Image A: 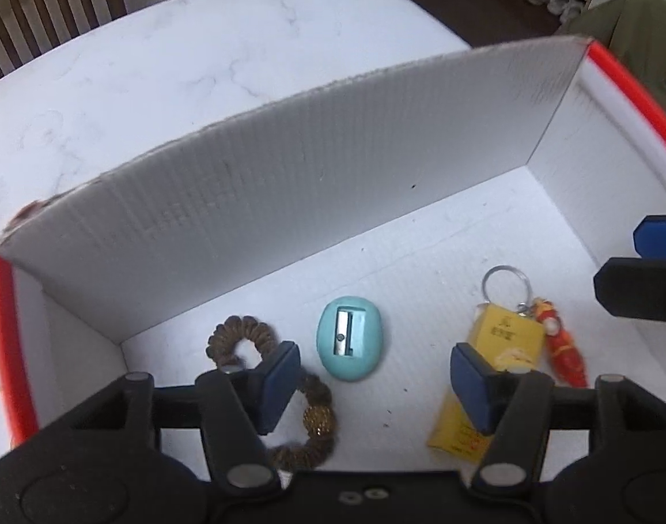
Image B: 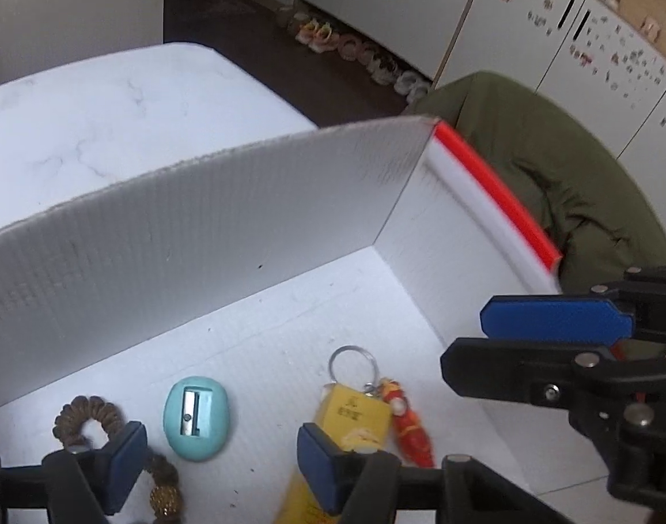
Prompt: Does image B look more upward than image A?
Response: yes

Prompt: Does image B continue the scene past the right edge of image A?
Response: yes

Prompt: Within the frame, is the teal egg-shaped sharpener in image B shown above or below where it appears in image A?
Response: below

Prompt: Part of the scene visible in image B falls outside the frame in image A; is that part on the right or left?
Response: right

